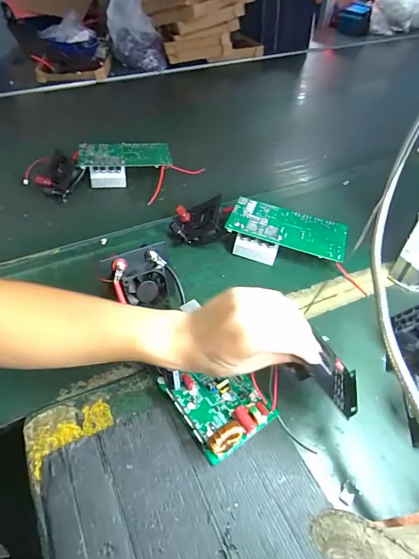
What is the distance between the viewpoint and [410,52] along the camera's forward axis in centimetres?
119.5

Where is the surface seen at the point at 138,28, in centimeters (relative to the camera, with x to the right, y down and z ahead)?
(-24.9, -87.7, 127.0)

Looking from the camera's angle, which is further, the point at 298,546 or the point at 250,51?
the point at 250,51

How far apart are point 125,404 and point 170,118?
3.661ft

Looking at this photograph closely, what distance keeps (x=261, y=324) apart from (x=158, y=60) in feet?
4.09

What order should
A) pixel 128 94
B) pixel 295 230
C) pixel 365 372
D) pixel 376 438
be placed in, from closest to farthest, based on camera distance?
pixel 376 438 → pixel 365 372 → pixel 295 230 → pixel 128 94

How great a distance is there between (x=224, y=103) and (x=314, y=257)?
2.931 feet

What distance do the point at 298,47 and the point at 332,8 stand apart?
0.24m

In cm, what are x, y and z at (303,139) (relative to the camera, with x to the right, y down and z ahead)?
(29.1, -43.6, 112.7)

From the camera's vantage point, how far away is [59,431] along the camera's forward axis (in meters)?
0.41

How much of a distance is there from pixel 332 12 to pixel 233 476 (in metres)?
1.77

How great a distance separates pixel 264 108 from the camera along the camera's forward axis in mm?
1203

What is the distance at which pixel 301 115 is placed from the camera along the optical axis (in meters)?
1.14

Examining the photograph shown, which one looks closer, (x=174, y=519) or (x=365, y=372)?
(x=174, y=519)

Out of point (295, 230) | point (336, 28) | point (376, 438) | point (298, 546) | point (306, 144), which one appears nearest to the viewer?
point (298, 546)

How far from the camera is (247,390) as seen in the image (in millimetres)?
443

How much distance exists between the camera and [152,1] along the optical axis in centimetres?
117.5

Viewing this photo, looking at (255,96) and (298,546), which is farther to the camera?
(255,96)

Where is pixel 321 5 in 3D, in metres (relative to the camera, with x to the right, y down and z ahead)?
(0.463, -1.133, 1.501)

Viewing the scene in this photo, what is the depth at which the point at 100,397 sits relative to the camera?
17.50 inches

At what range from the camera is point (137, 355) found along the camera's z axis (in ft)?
1.14

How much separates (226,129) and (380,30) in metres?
0.84

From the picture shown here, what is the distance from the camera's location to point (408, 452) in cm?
40.2
